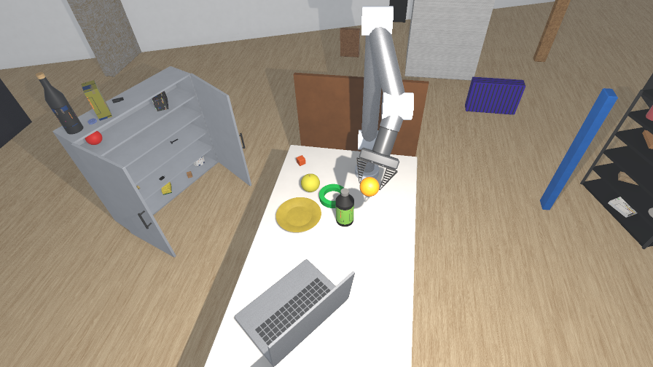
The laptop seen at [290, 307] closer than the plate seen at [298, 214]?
Yep
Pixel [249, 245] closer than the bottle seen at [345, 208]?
Nope
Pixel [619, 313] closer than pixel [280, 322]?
Nope
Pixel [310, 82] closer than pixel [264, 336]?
Nope
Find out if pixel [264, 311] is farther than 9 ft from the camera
Nope
